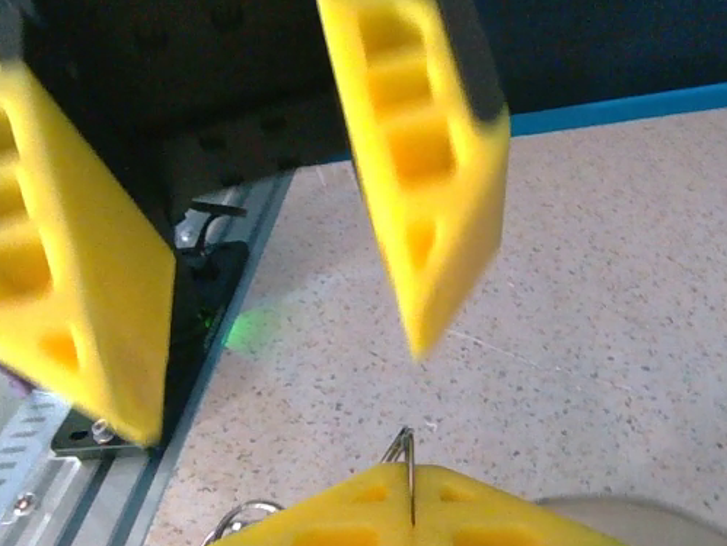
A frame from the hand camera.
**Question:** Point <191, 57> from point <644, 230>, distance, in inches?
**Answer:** ~13.8 in

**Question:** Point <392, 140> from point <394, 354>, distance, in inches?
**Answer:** ~10.4 in

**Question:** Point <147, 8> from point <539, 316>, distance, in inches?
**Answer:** ~11.1 in

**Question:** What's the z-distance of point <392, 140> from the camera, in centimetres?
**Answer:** ~9.1 cm

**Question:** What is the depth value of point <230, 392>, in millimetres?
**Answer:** ~352 mm

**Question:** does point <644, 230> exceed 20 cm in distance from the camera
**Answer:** Yes

